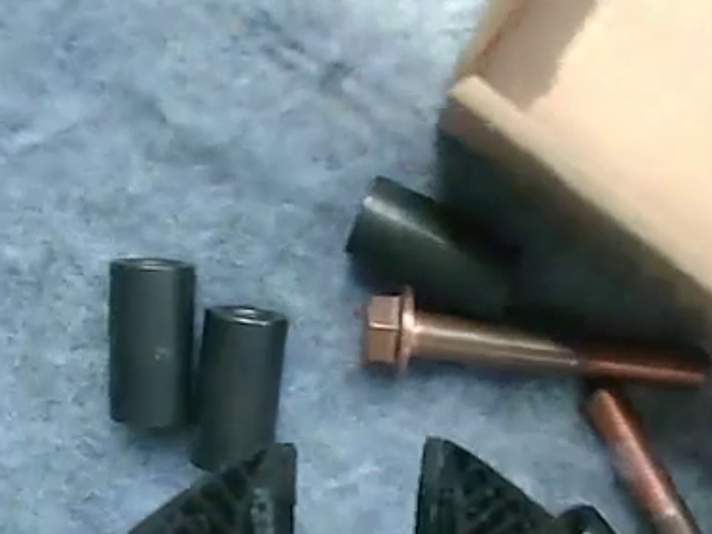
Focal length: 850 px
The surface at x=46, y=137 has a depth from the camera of 19.3 cm.
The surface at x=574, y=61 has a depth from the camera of 18.4 cm.
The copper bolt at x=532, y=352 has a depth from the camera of 18.2 cm.
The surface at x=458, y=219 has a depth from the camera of 17.9 cm.
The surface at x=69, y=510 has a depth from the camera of 19.7 cm.
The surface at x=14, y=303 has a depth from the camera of 19.5 cm.
